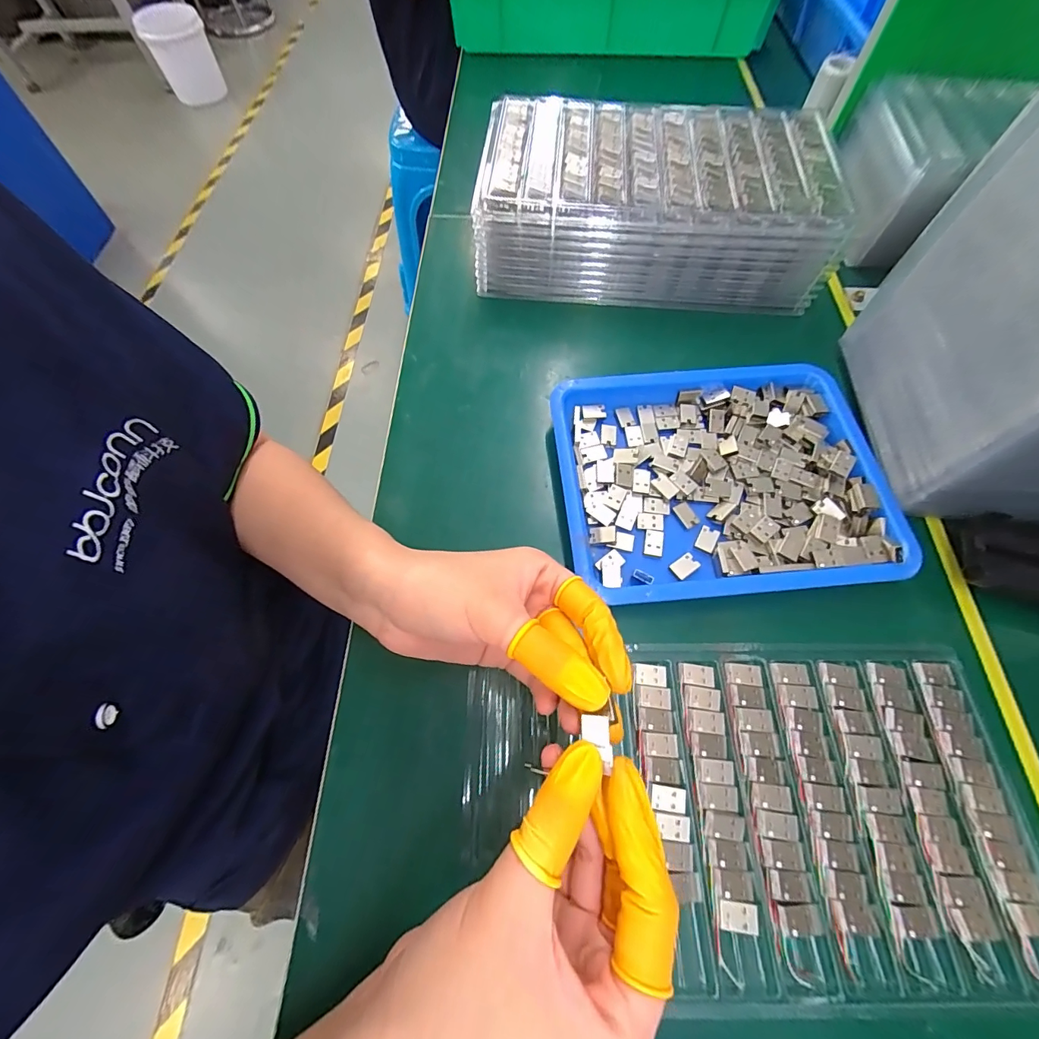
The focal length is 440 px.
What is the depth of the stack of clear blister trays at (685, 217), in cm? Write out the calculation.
Endpoints: (471, 198), (850, 222)
Physical span: about 34.7 cm
Apparent span = sqrt((850 - 471)^2 + (222 - 198)^2) = 380 px
Depth = focal length * physical span / apparent span = 440 * 34.7 / 380 = 40.2 cm
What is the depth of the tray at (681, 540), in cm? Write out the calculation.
Endpoints: (562, 499), (881, 468)
Physical span: about 22.5 cm
Apparent span = sqrt((881 - 562)^2 + (499 - 468)^2) = 321 px
Depth = focal length * physical span / apparent span = 440 * 22.5 / 321 = 30.8 cm
